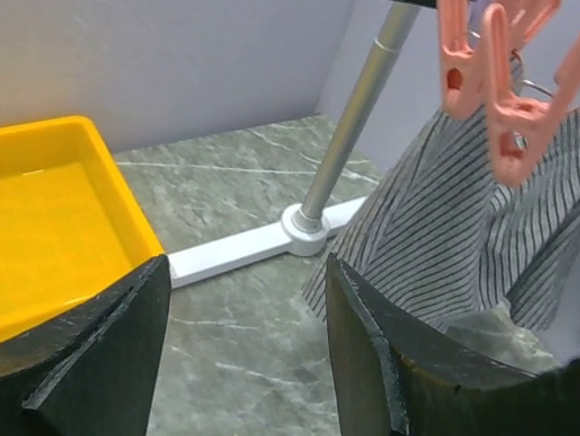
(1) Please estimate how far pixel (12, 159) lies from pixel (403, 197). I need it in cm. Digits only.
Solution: 43.4
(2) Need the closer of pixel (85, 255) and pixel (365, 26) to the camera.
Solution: pixel (85, 255)
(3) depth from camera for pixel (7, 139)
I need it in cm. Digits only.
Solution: 53.8
